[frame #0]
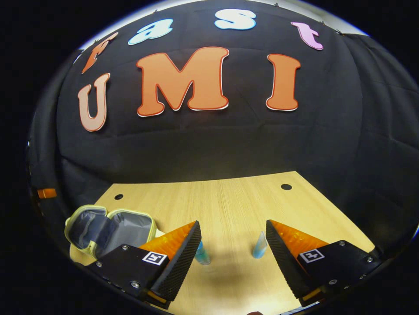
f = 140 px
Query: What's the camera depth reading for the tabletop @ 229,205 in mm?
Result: 496 mm or so.
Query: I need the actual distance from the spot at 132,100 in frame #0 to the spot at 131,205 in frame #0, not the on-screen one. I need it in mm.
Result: Around 504 mm.
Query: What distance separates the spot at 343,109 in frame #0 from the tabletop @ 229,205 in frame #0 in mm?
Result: roughly 822 mm
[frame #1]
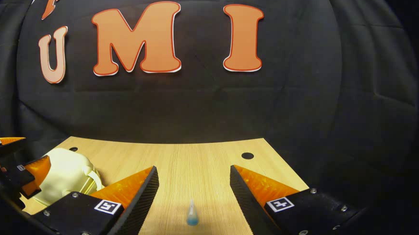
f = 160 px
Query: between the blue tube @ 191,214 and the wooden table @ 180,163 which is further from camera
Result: That's the wooden table.
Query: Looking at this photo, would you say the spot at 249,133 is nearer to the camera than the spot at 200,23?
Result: no
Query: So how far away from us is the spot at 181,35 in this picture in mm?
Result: Depth: 449 mm.
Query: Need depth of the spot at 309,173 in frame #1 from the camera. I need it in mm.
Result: Looks like 729 mm.
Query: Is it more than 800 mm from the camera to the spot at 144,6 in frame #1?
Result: no
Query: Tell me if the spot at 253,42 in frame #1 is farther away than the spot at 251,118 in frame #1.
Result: no
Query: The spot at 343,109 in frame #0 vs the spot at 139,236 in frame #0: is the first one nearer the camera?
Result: no
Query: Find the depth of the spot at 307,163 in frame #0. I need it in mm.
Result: About 623 mm.
